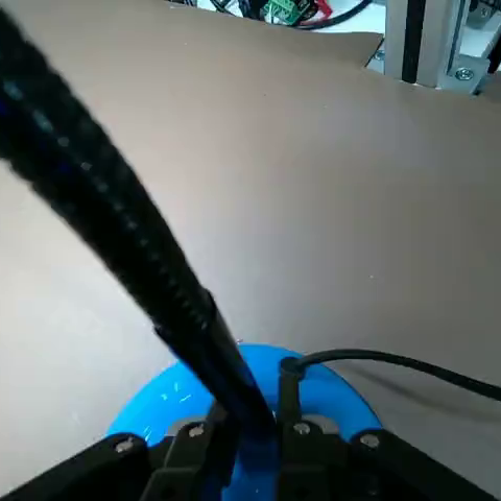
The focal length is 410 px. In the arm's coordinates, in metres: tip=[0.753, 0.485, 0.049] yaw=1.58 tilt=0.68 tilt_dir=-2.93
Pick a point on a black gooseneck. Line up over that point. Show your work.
Black gooseneck: pixel (87, 198)
Spot straight below the gripper: (264, 393)
Error right in the image ≈ 0.007 m, ignoring height (the point only appears left of the landing spot because of the viewpoint)
Error up in the image ≈ -0.005 m, ignoring height (the point only appears above the landing spot because of the viewpoint)
Image right, in the arm's axes = (cos(yaw), sin(yaw)) = (cos(1.58), sin(1.58)) = (-0.009, 1.000)
Image up, in the arm's axes = (-sin(yaw), cos(yaw)) = (-1.000, -0.009)
Move = error right × image right + error up × image up = 0.007 × (-0.009, 1.000) + (-0.005) × (-1.000, -0.009) = (0.005, 0.007) m
Target = tip + move = (0.753, 0.485) + (0.005, 0.007) = (0.758, 0.492) m
Length of the move = √(0.005² + 0.007²) = 0.009 m
Already lined up (within 0.02 m)? 0.009 < 0.02, so yes
